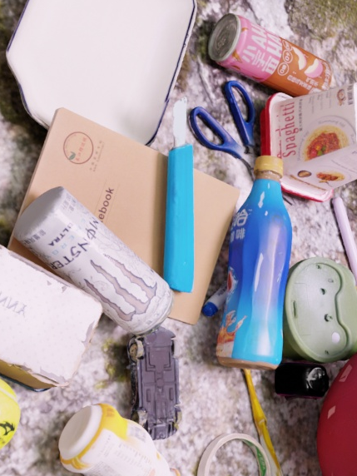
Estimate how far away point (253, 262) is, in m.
0.745
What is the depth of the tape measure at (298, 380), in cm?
81.8
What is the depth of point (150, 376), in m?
0.697
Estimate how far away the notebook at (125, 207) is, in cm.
71.7
